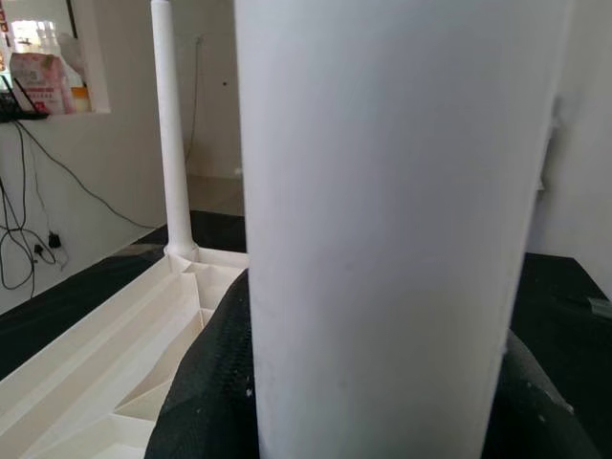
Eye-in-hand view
Pixel 528,97 appears at a camera distance of 2.0 inches.
The distance from the camera to pixel 326,217 is 2.1 inches.
Pixel 392,22 has a depth from the camera of 1.9 inches.
As the crow flies, pixel 318,150 to pixel 326,217 is 0.4 inches.
In camera coordinates, pixel 402,168 has a depth of 2.0 inches.
Pixel 513,405 appears at a camera distance of 2.6 inches.
From the lens, pixel 416,233 is about 2.1 inches away.
